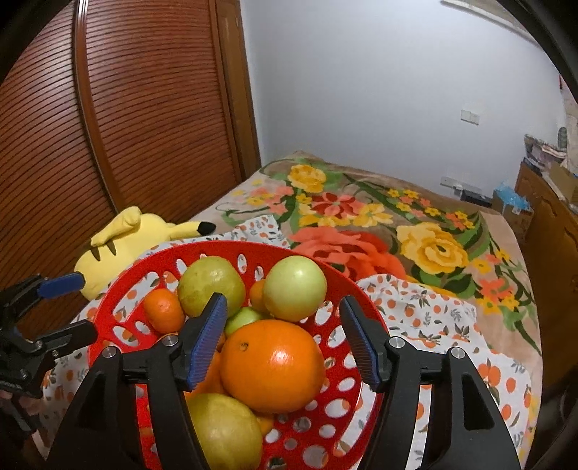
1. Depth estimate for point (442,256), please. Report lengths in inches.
About 25.4 inches
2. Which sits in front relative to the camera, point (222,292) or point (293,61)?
Point (222,292)
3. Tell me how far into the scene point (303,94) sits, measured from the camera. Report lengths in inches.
About 65.8 inches
